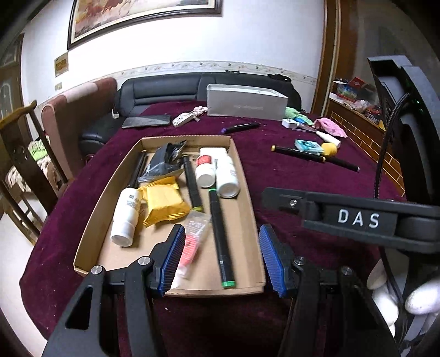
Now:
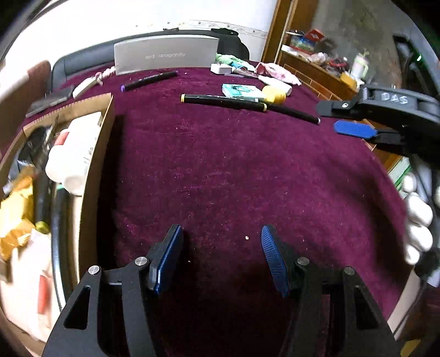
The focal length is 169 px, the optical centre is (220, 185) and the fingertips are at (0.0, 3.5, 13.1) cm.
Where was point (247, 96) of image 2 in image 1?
[312, 151]
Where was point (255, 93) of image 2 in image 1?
[317, 148]
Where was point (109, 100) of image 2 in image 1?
[230, 141]
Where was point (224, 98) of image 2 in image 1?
[299, 151]
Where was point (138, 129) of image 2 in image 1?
[250, 165]
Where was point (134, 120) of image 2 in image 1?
[244, 158]
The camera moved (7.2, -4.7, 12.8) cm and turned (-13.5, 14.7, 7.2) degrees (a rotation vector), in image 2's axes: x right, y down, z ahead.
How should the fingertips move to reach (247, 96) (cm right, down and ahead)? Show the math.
Same point in image 1: (312, 151)
Lens distortion: too large to triangulate
Estimated depth ≈ 27.0 cm
Right of the camera ≈ 4.9 cm
Down from the camera ≈ -15.9 cm
Offset = (right, down, depth) - fingertips = (4.9, -15.9, 27.0) - (0.0, 3.5, 13.1) = (4.9, -19.4, 13.9) cm
Between the fingers? no
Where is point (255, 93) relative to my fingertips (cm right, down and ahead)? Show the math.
Same point in image 1: (317, 148)
Lens distortion: too large to triangulate
Estimated depth ≈ 27.9 cm
Right of the camera ≈ 6.6 cm
Down from the camera ≈ -17.4 cm
Offset = (right, down, depth) - fingertips = (6.6, -17.4, 27.9) - (0.0, 3.5, 13.1) = (6.6, -20.9, 14.8) cm
Between the fingers? no
